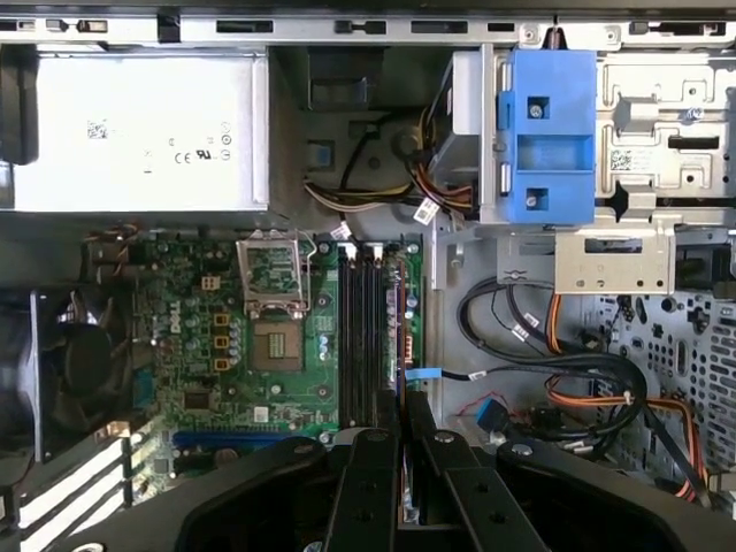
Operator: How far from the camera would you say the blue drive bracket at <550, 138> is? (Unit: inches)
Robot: 8.5 in
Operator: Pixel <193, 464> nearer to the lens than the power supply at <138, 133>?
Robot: No
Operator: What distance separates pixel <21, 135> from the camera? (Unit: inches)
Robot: 8.7 in
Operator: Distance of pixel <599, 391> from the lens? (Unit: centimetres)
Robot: 38.1 cm
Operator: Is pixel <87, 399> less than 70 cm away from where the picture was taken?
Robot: Yes
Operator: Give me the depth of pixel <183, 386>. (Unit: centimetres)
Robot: 37.4 cm
